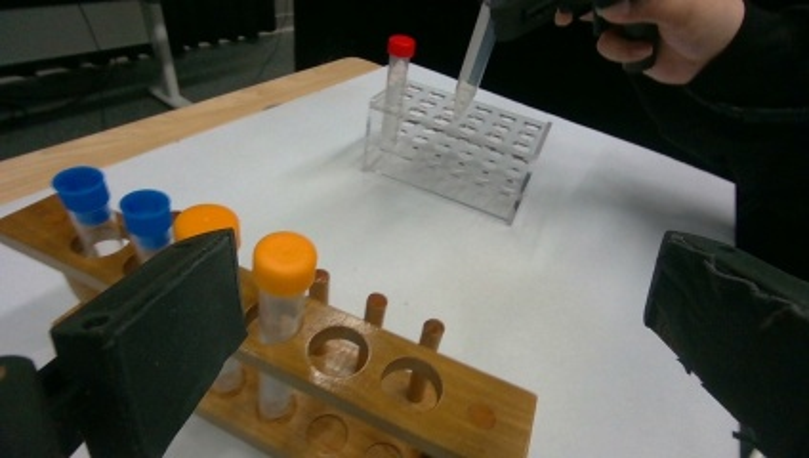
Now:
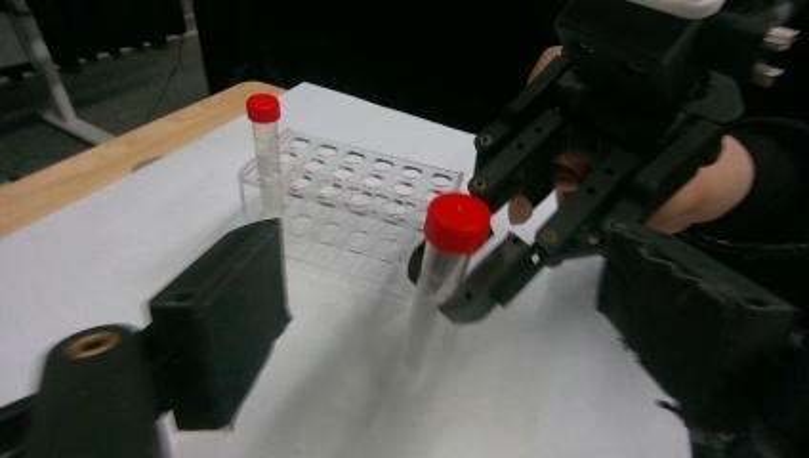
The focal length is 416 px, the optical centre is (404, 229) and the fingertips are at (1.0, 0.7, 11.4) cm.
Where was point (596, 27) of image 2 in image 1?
out of view
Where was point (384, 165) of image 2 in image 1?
[483, 112]
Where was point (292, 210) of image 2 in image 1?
[408, 136]
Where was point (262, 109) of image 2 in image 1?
[402, 45]
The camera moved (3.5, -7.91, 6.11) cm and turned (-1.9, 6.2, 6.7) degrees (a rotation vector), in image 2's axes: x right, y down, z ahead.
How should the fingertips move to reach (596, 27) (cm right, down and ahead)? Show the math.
Same point in image 1: out of view, so can't triangulate
Depth: about 14.8 cm
Right of the camera = (x - centre x) * depth / focal length = (596 - 404) * 14.8 / 416 = 6.8 cm
Down from the camera = (y - centre y) * depth / focal length = (27 - 229) * 14.8 / 416 = -7.2 cm
From the fingertips = (right, down, depth) - fingertips = (6.8, -7.2, 14.8) - (1.0, 0.7, 11.4) = (5.8, -7.9, 3.4) cm
Between the fingers? no
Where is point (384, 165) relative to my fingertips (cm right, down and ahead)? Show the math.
Same point in image 1: (483, 112)
Lens distortion: small
With the camera's turn undone = (483, 112) rotated by (1.9, -6.2, -6.7) degrees = (423, 93)
Disparity in y = 93 - 165 = -72 px
Pixels from centre = 93 - 229 = -136 px
Depth = (focal length * move down - pixels from centre * move ahead) / disparity = (416 * (-7.91) - (-136) * 6.11) / (-72) = (-3290.56 - (-830.96)) / (-72) = -2459.6 / (-72) = 34.2 cm
Right of the camera = (x - centre x) * depth / focal length = (384 - 404) * 34.2 / 416 = -1.6 cm
Down from the camera = (y - centre y) * depth / focal length = (165 - 229) * 34.2 / 416 = -5.3 cm
From the fingertips = (right, down, depth) - fingertips = (-1.6, -5.3, 34.2) - (1.0, 0.7, 11.4) = (-2.6, -6.0, 22.8) cm
Between the fingers? no
